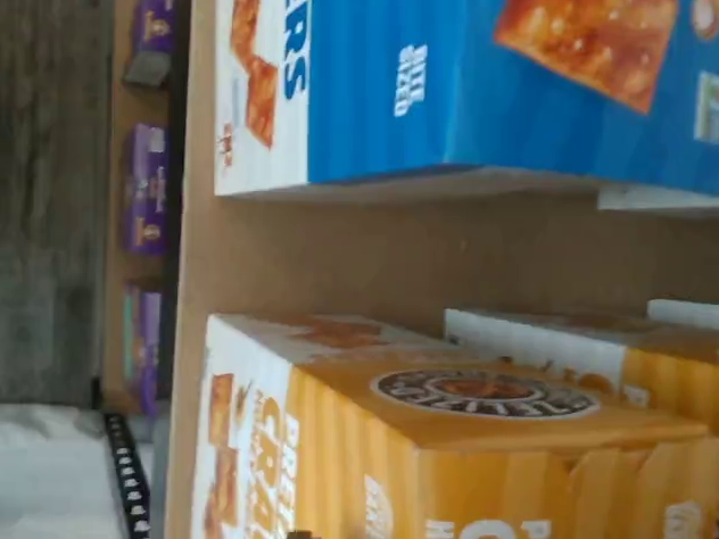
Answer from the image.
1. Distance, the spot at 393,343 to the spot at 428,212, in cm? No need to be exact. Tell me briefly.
As the crow flies, the spot at 393,343 to the spot at 428,212 is 13 centimetres.
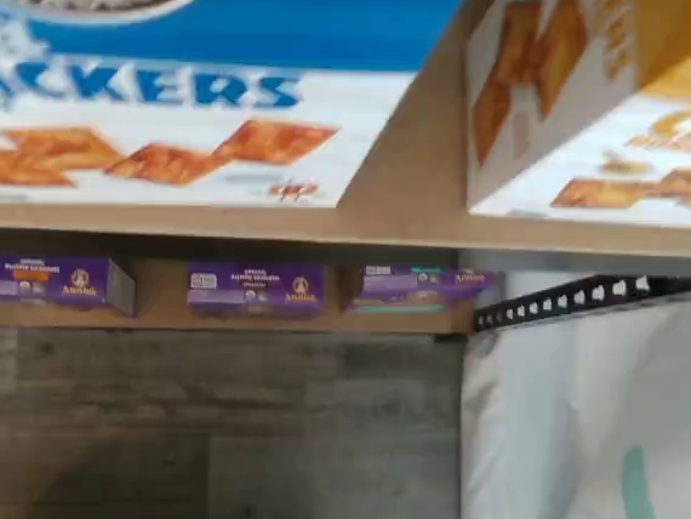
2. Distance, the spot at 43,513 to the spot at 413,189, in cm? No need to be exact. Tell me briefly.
As the crow flies, the spot at 43,513 to the spot at 413,189 is 84 centimetres.
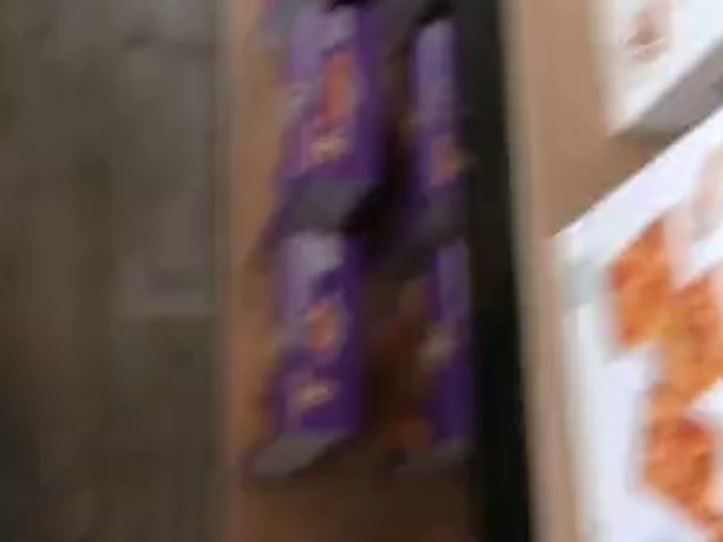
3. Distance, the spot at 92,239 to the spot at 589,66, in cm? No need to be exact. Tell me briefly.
As the crow flies, the spot at 92,239 to the spot at 589,66 is 77 centimetres.
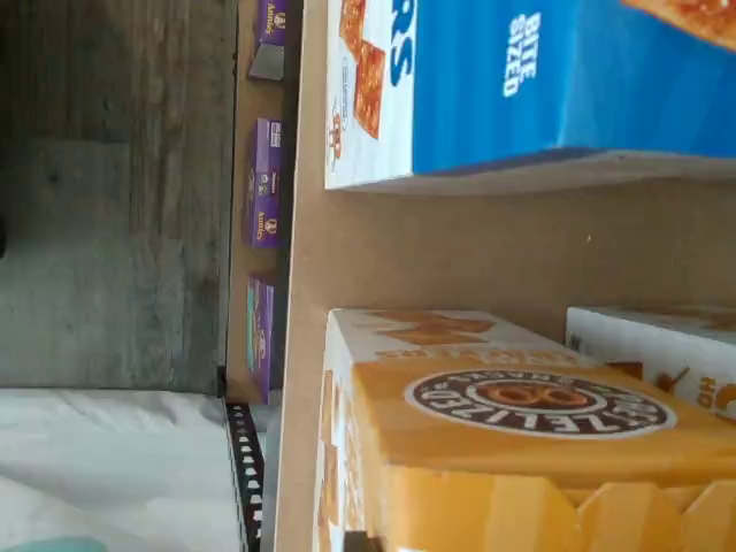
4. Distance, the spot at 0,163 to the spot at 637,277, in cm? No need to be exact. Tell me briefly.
As the crow flies, the spot at 0,163 to the spot at 637,277 is 87 centimetres.
